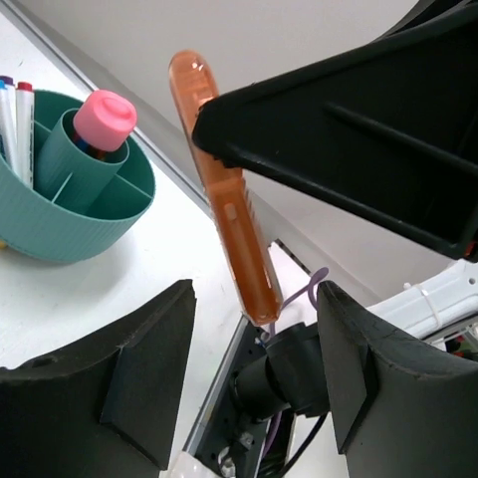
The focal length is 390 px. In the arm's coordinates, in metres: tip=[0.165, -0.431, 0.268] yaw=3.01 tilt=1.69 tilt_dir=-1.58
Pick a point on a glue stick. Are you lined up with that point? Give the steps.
Glue stick: pixel (105, 118)
Where the gripper would land, going straight down: (254, 287)
Offset right in the image: about -0.081 m
Offset up in the image: about 0.199 m
Image right, in the arm's axes = (cos(yaw), sin(yaw)) = (cos(3.01), sin(3.01)) = (-0.991, 0.131)
Image up, in the arm's axes = (-sin(yaw), cos(yaw)) = (-0.131, -0.991)
Move = offset right * image right + offset up * image up = -0.081 * (-0.991, 0.131) + 0.199 * (-0.131, -0.991) = (0.054, -0.208) m
Goal = tip + move = (0.165, -0.431) + (0.054, -0.208) = (0.219, -0.639) m
Length of the move = sqrt(0.054^2 + (-0.208)^2) = 0.215 m
Lined up (within 0.02 m)? 0.215 >= 0.02, so no
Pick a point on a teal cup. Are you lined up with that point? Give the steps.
Teal cup: pixel (48, 224)
Where the gripper would land, going straight down: (254, 287)
Offset right in the image: about -0.071 m
Offset up in the image: about 0.146 m
Image right, in the arm's axes = (cos(yaw), sin(yaw)) = (cos(3.01), sin(3.01)) = (-0.991, 0.131)
Image up, in the arm's axes = (-sin(yaw), cos(yaw)) = (-0.131, -0.991)
Move = offset right * image right + offset up * image up = -0.071 * (-0.991, 0.131) + 0.146 * (-0.131, -0.991) = (0.051, -0.154) m
Goal = tip + move = (0.165, -0.431) + (0.051, -0.154) = (0.216, -0.585) m
Length of the move = sqrt(0.051^2 + (-0.154)^2) = 0.162 m
Lined up (within 0.02 m)? 0.162 >= 0.02, so no
